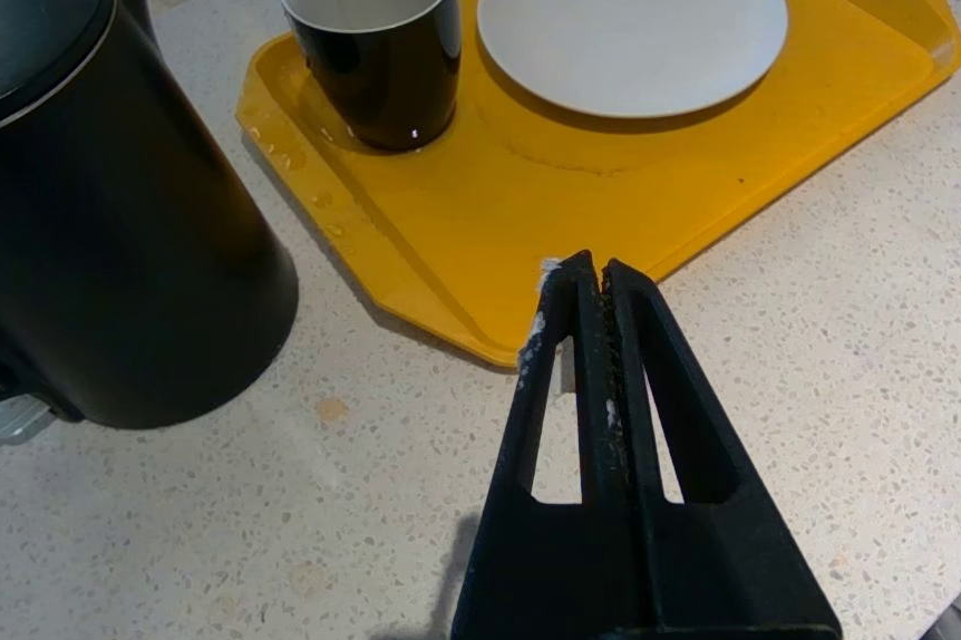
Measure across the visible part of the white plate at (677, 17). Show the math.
Physical size ≈ 20.5 cm
Opposite edges: (477, 17), (786, 17)
Size in pixels = 786 - 477 = 309 px
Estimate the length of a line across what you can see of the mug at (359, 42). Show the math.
Physical size ≈ 8.3 cm
Opposite edges: (302, 49), (459, 30)
Size in pixels = sqrt((459 - 302)^2 + (49 - 30)^2) = 158 px
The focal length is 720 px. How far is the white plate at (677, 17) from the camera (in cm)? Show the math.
Distance from the camera = focal length * physical size / size in pixels = 720 * 20.5 / 309 = 47.8 cm
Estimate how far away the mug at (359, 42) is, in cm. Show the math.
Distance from the camera = focal length * physical size / size in pixels = 720 * 8.3 / 158 = 37.8 cm
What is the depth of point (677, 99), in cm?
44.5
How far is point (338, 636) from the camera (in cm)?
30.4
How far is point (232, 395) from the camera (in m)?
0.362
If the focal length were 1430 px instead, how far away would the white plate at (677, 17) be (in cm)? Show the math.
Distance from the camera = focal length * physical size / size in pixels = 1430 * 20.5 / 309 = 94.9 cm
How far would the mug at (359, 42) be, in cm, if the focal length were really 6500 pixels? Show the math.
Distance from the camera = focal length * physical size / size in pixels = 6500 * 8.3 / 158 = 341.5 cm
